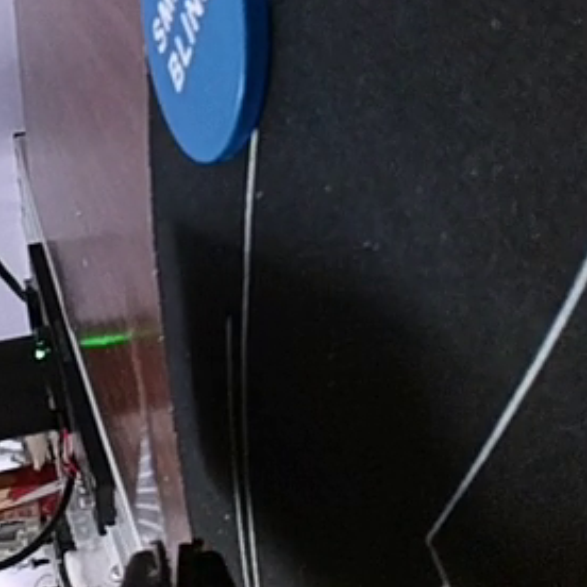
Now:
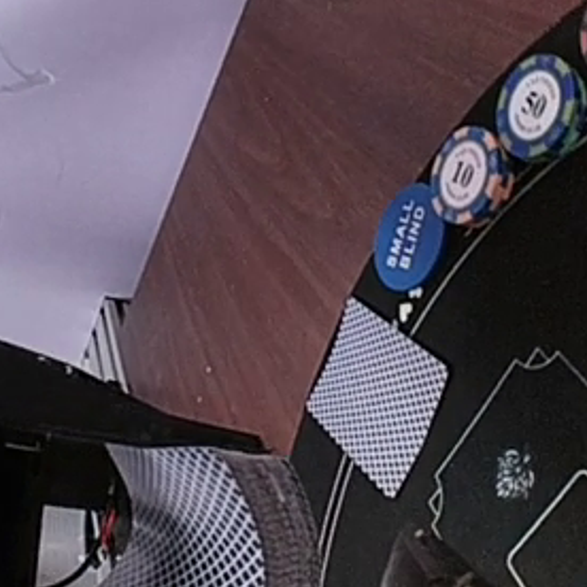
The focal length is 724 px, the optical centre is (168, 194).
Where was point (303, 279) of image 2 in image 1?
[105, 22]
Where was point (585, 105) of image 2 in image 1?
out of view
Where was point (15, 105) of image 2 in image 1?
out of view
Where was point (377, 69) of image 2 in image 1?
out of view
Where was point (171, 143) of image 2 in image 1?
out of view
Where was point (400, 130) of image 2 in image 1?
out of view
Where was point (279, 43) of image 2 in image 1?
out of view
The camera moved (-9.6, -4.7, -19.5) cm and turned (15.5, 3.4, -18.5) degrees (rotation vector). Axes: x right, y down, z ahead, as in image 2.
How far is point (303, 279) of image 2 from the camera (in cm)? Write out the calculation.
Same point in image 1: (105, 22)
Lens distortion: small
Without the rotation = (105, 22) rotated by (-15.5, -3.4, 18.5) degrees = (90, 200)
Disparity in x = 90 − 303 = -213 px
Pixels from centre = 90 − 168 = -78 px
Depth = (focal length × move right − pixels from centre × move ahead) ÷ disparity = (724 × (-9.6) − (-78) × (-19.5)) ÷ (-213) = (-6950.4 − 1521) ÷ (-213) = -8471.4 ÷ (-213) = 39.8 cm
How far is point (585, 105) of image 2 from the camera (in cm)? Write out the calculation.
Same point in image 1: out of view, so can't triangulate
Depth ≈ 22.4 cm
